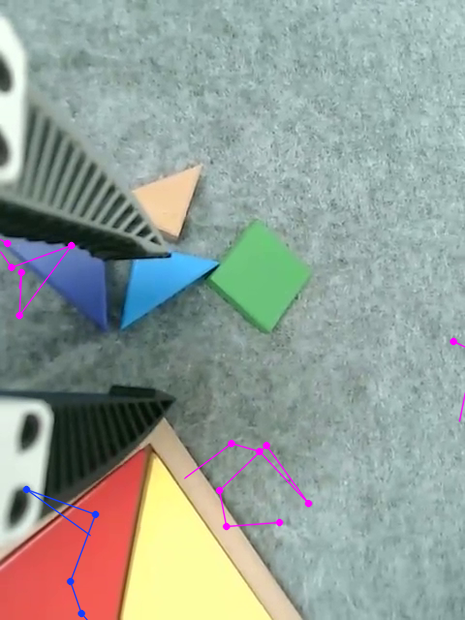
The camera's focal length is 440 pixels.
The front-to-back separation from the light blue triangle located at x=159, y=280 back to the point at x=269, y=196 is 2.8 cm.
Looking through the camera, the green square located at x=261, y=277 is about 17.1 cm away.
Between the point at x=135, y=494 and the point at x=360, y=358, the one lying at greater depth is the point at x=360, y=358.
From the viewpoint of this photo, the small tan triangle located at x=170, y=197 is 16.2 cm away.
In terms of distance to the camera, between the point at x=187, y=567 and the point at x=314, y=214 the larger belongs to the point at x=314, y=214.
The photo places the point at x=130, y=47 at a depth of 17.2 cm.
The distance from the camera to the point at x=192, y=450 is 16.5 cm.
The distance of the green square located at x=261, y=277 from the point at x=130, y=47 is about 10.3 cm.
